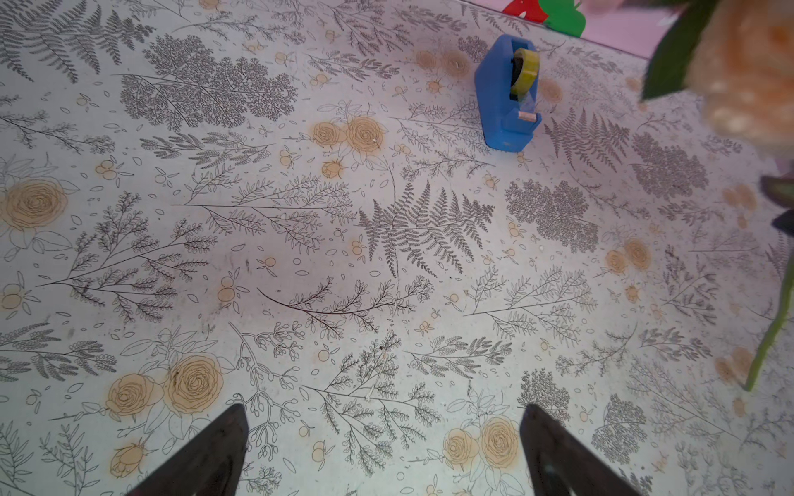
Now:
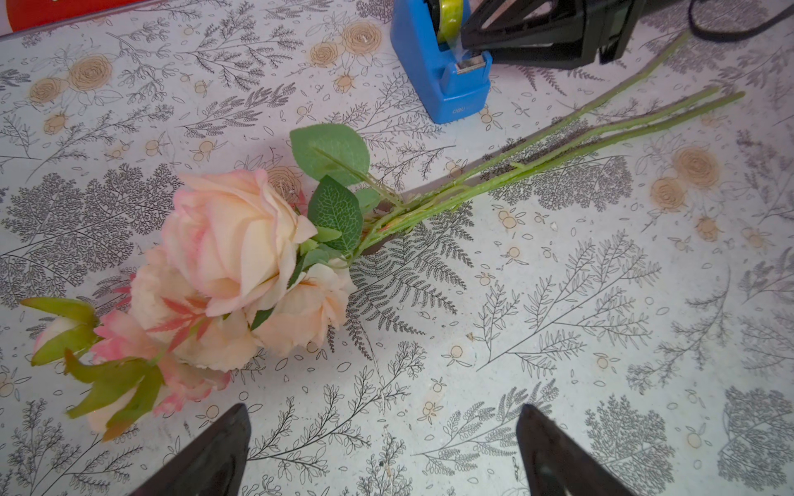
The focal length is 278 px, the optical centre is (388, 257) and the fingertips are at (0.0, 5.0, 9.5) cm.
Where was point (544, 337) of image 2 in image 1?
[513, 314]
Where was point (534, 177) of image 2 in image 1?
[538, 212]
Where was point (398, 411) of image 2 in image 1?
[403, 319]
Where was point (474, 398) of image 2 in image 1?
[456, 332]
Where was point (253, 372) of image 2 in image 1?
[309, 248]
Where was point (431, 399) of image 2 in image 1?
[428, 321]
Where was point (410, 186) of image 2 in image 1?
[457, 177]
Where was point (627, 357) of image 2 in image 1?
[560, 349]
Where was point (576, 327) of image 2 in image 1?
[535, 317]
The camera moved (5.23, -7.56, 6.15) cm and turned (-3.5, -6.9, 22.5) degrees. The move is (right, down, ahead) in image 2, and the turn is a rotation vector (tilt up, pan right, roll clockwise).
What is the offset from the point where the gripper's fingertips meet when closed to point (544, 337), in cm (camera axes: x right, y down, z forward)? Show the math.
Same point in image 1: (513, 314)
Lens distortion: small
With the camera's turn undone = (513, 314) rotated by (3.5, 6.9, -22.5) degrees = (564, 238)
Disparity in y = 238 - 337 = -99 px
Pixels from centre = 238 - 257 = -19 px
Depth = (focal length * move down - pixels from centre * move ahead) / disparity = (278 * (-7.56) - (-19) * 6.15) / (-99) = (-2101.68 - (-116.85)) / (-99) = -1984.83 / (-99) = 20.0 cm
Right of the camera: about 11.3 cm
Down from the camera: about 5.4 cm
Offset = (right, down, depth) - fingertips = (11.3, 5.4, 20.0) - (0.0, 5.0, 9.5) = (11.3, 0.4, 10.5) cm
Between the fingers? no
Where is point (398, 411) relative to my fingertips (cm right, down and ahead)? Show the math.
Same point in image 1: (403, 319)
Lens distortion: small
With the camera's turn undone = (403, 319) rotated by (3.5, 6.9, -22.5) degrees = (455, 286)
Disparity in y = 286 - 411 = -125 px
Pixels from centre = 286 - 257 = 29 px
Depth = (focal length * move down - pixels from centre * move ahead) / disparity = (278 * (-7.56) - 29 * 6.15) / (-125) = (-2101.68 - 178.35) / (-125) = -2280.03 / (-125) = 18.2 cm
Right of the camera: about 0.7 cm
Down from the camera: about 9.5 cm
Offset = (right, down, depth) - fingertips = (0.7, 9.5, 18.2) - (0.0, 5.0, 9.5) = (0.7, 4.5, 8.7) cm
Between the fingers? no
